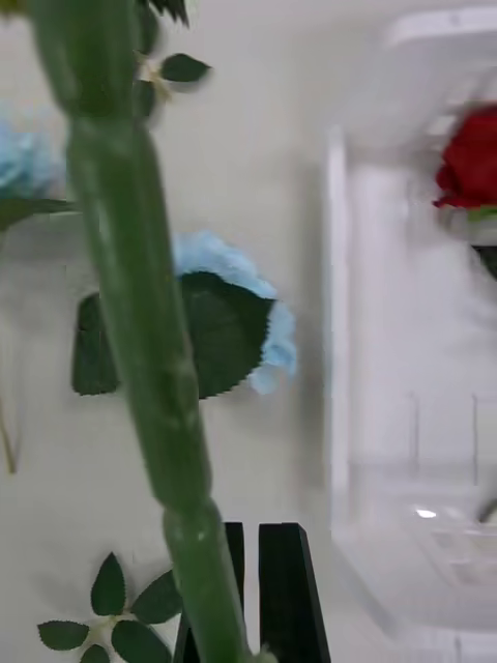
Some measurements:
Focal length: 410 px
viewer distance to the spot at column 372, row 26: 14 inches
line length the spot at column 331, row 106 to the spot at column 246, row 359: 10 inches
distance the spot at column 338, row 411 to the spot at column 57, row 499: 11 inches
